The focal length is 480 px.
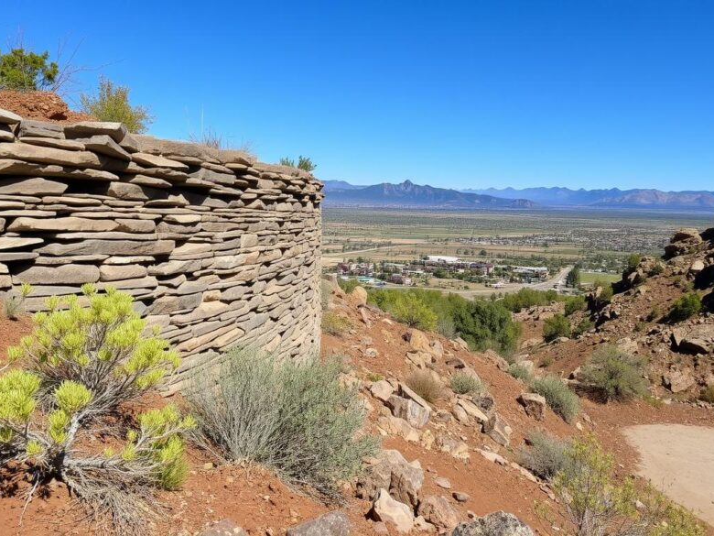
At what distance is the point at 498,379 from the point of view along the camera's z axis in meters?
12.8

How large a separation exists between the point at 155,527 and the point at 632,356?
19284 mm

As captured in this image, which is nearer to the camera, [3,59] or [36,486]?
[36,486]

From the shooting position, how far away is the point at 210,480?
11.9 ft

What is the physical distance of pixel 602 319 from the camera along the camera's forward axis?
24397 millimetres

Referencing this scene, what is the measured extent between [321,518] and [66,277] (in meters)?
2.75

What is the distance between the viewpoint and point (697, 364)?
1788 cm

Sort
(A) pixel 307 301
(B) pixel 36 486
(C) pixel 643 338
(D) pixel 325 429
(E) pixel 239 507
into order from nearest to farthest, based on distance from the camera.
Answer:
1. (B) pixel 36 486
2. (E) pixel 239 507
3. (D) pixel 325 429
4. (A) pixel 307 301
5. (C) pixel 643 338

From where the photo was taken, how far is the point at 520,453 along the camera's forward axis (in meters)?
8.65

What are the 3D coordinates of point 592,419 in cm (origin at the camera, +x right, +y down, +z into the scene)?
(705, 451, 1400)

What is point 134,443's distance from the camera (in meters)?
3.16

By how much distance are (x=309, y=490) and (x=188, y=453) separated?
1.07m

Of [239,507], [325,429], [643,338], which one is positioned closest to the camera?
[239,507]

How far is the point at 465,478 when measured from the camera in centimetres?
670

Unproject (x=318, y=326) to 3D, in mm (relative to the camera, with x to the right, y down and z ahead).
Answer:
(-720, 1097, 8943)

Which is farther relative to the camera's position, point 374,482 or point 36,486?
point 374,482

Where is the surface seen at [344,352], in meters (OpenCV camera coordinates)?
(-0.24, 1.73, 9.79)

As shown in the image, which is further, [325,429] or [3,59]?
[3,59]

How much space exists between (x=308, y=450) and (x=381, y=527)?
92 cm

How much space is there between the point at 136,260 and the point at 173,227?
17.6 inches

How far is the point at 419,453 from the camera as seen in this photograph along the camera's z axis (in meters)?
6.83

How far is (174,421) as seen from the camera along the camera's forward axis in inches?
124

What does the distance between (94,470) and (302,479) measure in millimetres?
1764
